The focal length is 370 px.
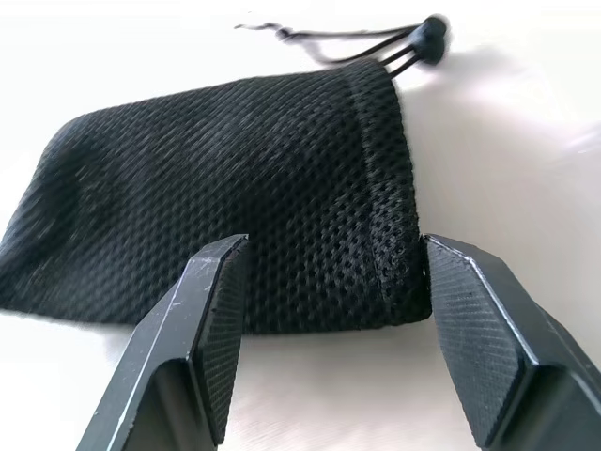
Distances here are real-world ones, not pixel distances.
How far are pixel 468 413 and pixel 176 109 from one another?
5.11 inches

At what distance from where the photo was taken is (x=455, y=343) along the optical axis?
7.9 cm

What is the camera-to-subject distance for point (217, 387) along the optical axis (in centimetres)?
6.8

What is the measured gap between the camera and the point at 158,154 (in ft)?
0.43

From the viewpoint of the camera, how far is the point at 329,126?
4.61 inches

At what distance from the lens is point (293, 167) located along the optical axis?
0.12 meters

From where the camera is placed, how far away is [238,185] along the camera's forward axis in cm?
11.8

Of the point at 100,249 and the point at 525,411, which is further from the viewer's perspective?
the point at 100,249

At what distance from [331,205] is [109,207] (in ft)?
0.26

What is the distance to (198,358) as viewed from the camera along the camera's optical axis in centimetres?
6.1

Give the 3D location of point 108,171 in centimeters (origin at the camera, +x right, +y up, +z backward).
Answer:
(-7.0, 2.0, -13.5)

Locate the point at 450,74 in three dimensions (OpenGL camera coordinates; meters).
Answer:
(0.056, 0.058, -0.140)

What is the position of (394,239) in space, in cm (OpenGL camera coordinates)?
(2.5, -0.3, -10.2)

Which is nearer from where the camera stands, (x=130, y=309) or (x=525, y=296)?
(x=525, y=296)

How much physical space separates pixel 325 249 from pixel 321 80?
0.06 m

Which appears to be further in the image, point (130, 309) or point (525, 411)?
point (130, 309)

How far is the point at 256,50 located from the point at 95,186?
9.0 centimetres

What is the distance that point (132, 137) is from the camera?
0.14 metres

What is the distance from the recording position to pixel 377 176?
110 mm

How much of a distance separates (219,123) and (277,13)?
7.8cm

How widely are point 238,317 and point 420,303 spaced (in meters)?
0.05
